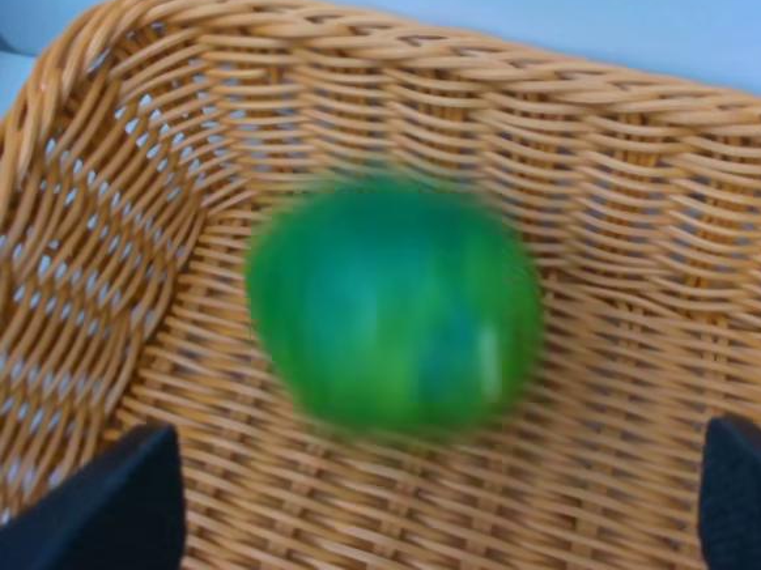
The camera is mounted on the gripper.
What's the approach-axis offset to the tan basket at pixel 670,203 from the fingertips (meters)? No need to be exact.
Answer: 0.09 m
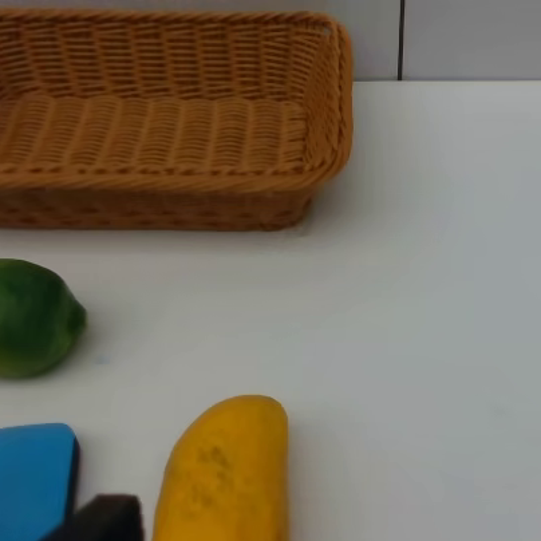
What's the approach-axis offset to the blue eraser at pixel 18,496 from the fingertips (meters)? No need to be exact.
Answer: 0.23 m
